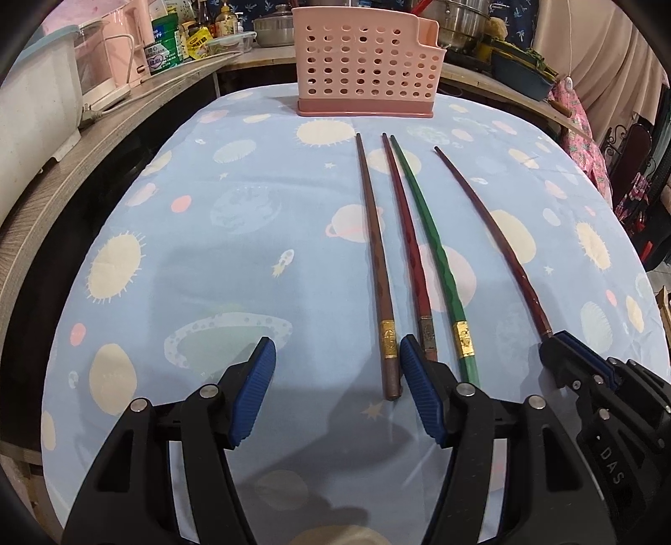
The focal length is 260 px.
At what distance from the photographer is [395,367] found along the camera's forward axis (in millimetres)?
116

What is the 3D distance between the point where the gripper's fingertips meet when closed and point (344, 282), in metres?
0.033

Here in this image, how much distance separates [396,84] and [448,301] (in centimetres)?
27.0

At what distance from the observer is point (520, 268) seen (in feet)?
0.492

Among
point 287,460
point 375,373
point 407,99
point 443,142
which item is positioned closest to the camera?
point 287,460

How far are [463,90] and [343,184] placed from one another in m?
0.597

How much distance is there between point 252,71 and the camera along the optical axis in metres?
0.450

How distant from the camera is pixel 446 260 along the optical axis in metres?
0.151

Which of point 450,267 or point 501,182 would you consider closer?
point 450,267

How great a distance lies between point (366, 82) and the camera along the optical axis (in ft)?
0.800

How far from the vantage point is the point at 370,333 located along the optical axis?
0.421ft

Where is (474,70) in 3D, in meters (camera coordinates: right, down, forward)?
(0.439, -0.641, 0.539)

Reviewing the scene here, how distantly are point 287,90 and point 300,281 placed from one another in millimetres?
368

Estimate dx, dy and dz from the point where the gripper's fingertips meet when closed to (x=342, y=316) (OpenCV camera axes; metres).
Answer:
(0.003, -0.011, 0.003)

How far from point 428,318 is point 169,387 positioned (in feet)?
0.474

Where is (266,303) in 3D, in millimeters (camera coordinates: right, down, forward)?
(-38, 17, 136)

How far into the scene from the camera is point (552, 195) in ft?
0.682

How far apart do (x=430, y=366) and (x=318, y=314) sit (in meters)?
0.065

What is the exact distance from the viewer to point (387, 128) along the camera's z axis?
255 millimetres

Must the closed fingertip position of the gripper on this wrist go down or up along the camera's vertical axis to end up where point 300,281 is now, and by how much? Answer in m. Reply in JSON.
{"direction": "up", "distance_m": 0.030}

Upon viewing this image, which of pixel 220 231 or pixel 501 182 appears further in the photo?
pixel 501 182

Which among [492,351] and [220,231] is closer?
[492,351]

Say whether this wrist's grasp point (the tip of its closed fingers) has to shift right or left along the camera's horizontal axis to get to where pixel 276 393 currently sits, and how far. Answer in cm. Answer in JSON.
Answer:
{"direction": "left", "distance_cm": 2.8}

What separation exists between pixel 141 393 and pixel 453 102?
21.17 inches

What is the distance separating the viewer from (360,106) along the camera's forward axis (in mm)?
271

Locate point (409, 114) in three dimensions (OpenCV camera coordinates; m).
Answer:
(0.094, -0.205, 0.282)

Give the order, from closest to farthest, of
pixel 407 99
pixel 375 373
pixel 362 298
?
pixel 375 373 < pixel 362 298 < pixel 407 99
